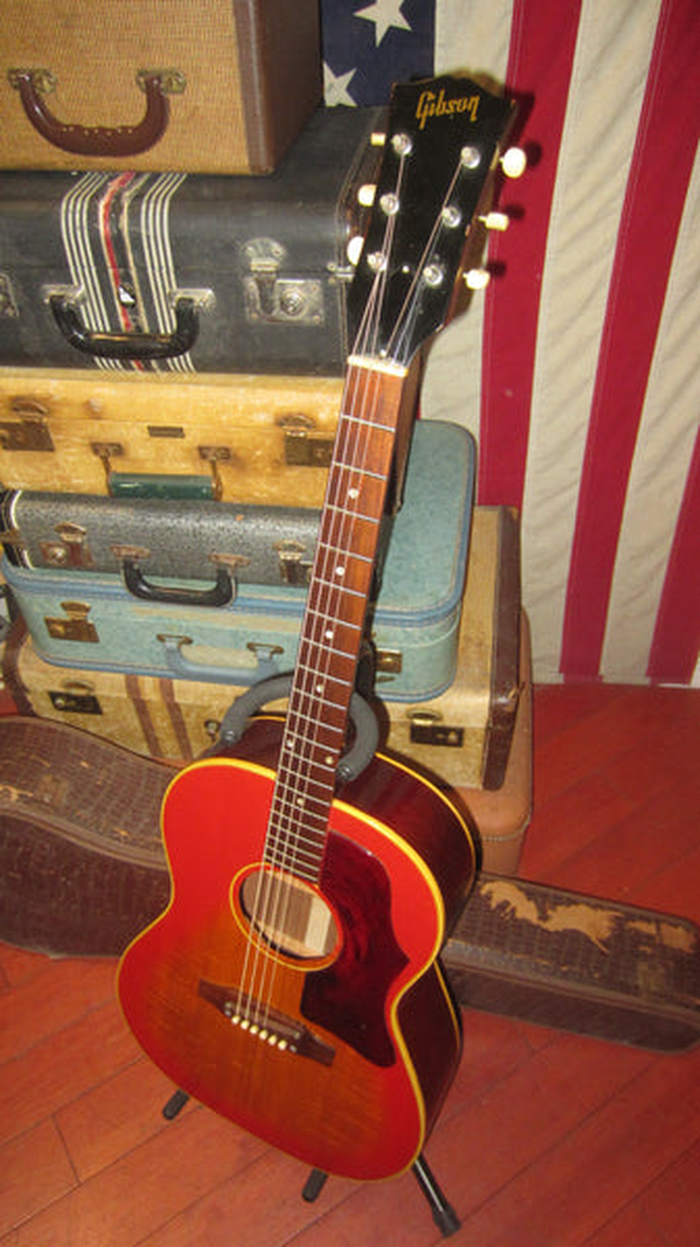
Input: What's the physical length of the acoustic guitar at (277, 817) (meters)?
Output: 0.990 meters.
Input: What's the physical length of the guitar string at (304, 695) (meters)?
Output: 0.784 meters.
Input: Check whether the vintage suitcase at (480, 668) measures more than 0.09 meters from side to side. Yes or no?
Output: Yes.
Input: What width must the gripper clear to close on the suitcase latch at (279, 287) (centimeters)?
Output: 7.1 centimeters.
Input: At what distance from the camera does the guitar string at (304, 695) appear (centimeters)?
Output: 90.4 centimeters.
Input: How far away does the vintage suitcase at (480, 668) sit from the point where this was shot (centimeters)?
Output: 119.8 centimeters.
